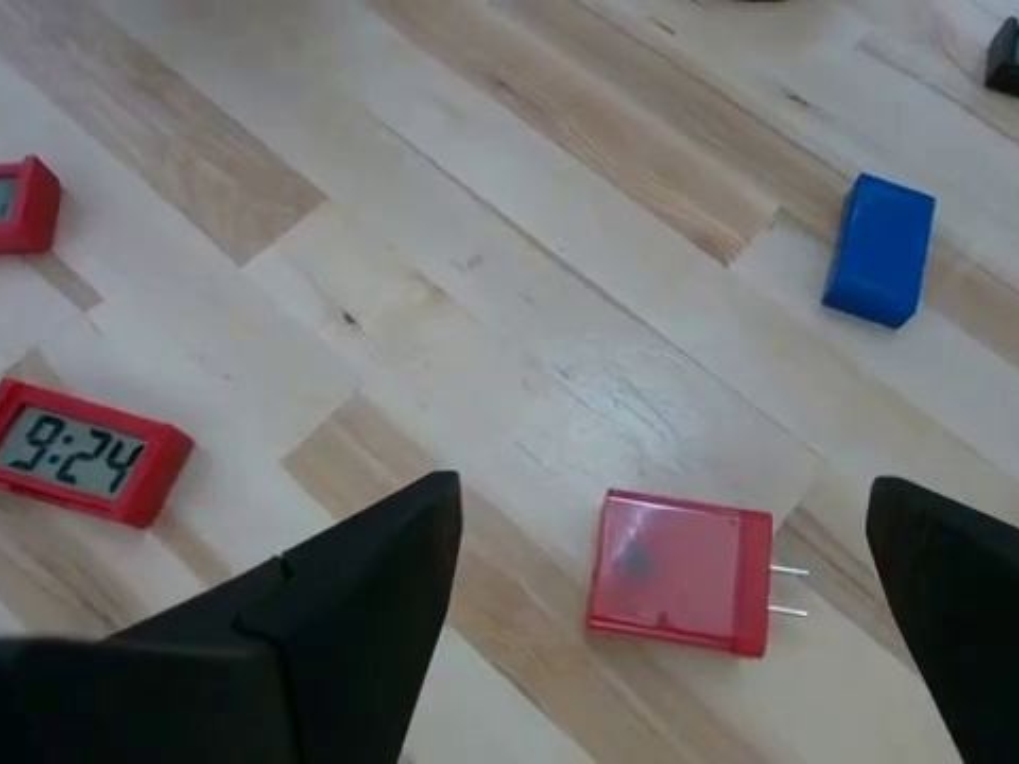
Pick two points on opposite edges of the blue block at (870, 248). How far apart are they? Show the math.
Actual size ≈ 3.6 cm
Edges: (838, 241), (925, 262)
Apparent size = √((925 - 838)² + (262 - 241)²) = 89 px
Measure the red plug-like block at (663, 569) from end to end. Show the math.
Actual size ≈ 5.5 cm
Edges: (598, 559), (770, 586)
Apparent size = √((770 - 598)² + (586 - 559)²) = 174 px
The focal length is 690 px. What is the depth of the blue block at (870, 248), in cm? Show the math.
Depth = focal length · actual size / apparent size = 690 · 3.6 / 89 = 27.9 cm
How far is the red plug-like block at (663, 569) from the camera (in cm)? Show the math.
Depth = focal length · actual size / apparent size = 690 · 5.5 / 174 = 21.8 cm
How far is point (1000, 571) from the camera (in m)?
0.076
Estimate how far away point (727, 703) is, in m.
0.228
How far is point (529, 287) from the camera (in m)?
0.283
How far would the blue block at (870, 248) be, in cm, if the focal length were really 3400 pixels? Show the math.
Depth = focal length · actual size / apparent size = 3400 · 3.6 / 89 = 137.5 cm
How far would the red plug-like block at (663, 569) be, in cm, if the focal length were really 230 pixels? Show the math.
Depth = focal length · actual size / apparent size = 230 · 5.5 / 174 = 7.3 cm
